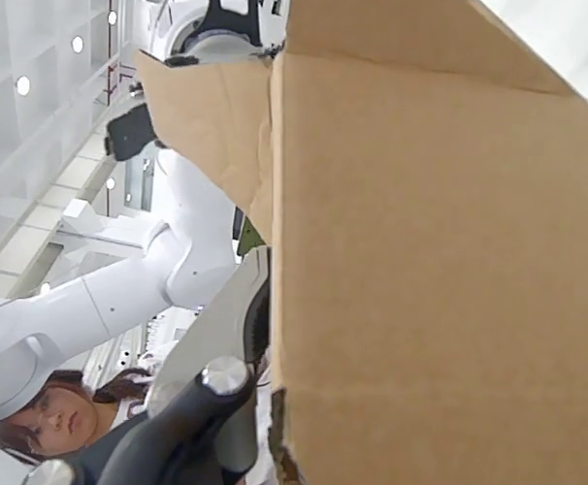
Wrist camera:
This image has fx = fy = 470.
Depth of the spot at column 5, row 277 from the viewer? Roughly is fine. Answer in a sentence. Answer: Along the camera's viewing axis, the spot at column 5, row 277 is 209 inches out.
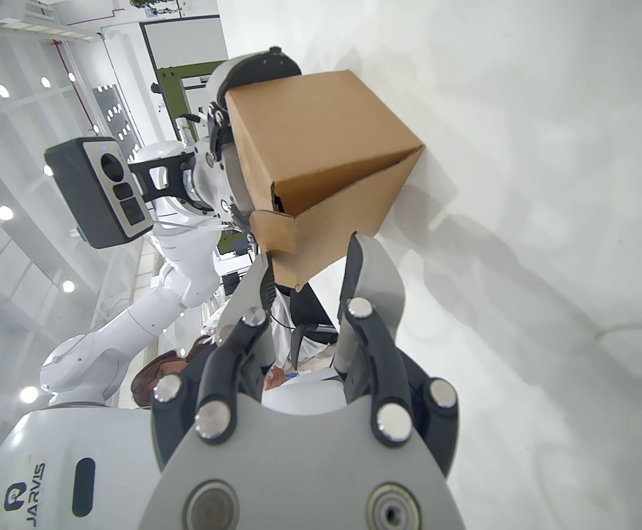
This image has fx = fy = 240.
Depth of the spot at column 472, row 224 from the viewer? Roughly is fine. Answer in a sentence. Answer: Along the camera's viewing axis, the spot at column 472, row 224 is 4 inches out.
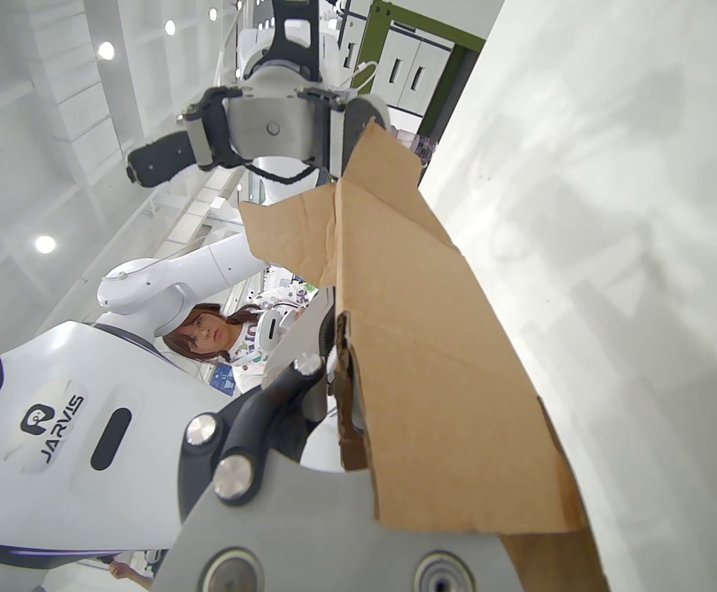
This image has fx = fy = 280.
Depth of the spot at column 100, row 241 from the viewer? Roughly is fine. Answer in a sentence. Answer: Along the camera's viewing axis, the spot at column 100, row 241 is 160 inches out.
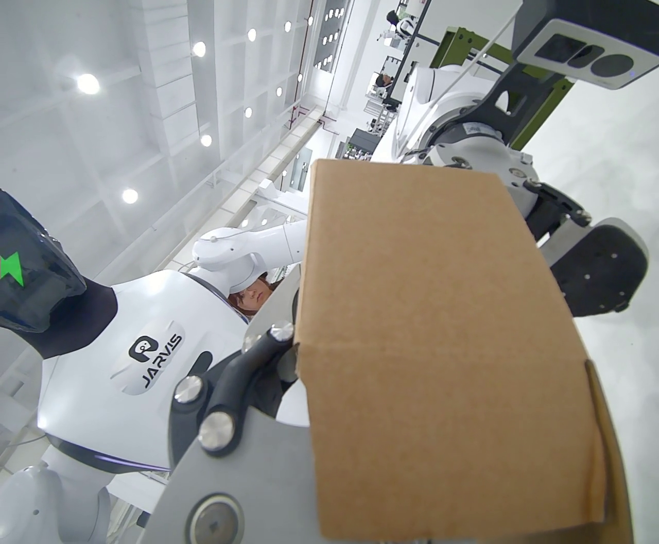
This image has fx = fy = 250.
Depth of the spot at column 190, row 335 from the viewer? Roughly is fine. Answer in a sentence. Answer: Along the camera's viewing axis, the spot at column 190, row 335 is 14 inches out.
